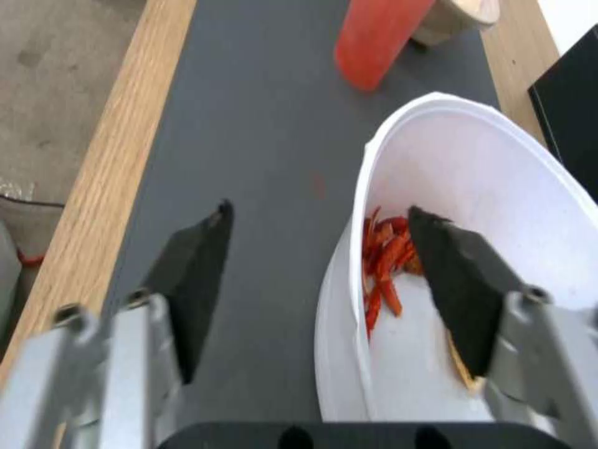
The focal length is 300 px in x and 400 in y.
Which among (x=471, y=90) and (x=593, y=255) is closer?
(x=593, y=255)

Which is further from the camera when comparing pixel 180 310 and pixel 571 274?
pixel 571 274

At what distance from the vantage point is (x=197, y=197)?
21.4 cm

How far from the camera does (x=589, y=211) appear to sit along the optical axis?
0.668ft

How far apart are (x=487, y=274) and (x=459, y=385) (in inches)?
7.24

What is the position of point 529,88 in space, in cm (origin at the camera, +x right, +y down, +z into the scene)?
(36.7, -16.2, 47.6)

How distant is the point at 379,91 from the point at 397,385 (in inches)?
9.09

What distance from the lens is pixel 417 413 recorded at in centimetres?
21.7

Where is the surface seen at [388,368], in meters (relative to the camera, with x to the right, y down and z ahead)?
(0.065, 0.080, 0.221)

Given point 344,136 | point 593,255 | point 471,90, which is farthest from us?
point 471,90

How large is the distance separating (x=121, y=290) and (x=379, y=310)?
0.587 ft

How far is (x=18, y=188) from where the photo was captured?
2.638 feet

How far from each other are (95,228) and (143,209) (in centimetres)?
2.8

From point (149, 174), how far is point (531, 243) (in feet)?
0.929

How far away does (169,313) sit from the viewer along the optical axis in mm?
80

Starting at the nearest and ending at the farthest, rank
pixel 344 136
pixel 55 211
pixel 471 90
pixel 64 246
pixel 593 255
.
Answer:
pixel 64 246
pixel 593 255
pixel 344 136
pixel 471 90
pixel 55 211

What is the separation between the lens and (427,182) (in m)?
0.241

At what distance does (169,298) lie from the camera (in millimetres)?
80

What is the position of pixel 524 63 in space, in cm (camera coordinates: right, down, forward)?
(38.8, -20.7, 51.3)

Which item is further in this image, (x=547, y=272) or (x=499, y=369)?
(x=547, y=272)

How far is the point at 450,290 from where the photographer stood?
10.2cm

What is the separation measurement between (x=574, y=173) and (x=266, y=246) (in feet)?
1.409

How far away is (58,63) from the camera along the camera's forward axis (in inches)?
37.73
